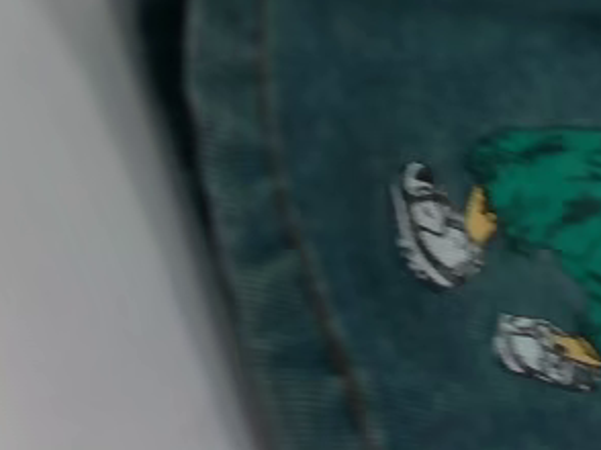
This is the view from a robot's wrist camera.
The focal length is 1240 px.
Operator: How far away does the hem located at 262,193 sit from the point where this was shot (mm)? Number only.
Robot: 204
Operator: Give the depth of the spot at 546,121 relative to the camera. [mm] Number only.
Robot: 259
Operator: How far apart, point to point, are the spot at 432,408 and the hem located at 262,193 (mm)? Number only.
Robot: 46
Operator: From the camera, how far is the spot at 152,334 (mm)? Number only.
Robot: 189
Operator: The spot at 546,121 and the spot at 279,68: distance (mm)? Number only.
Robot: 73
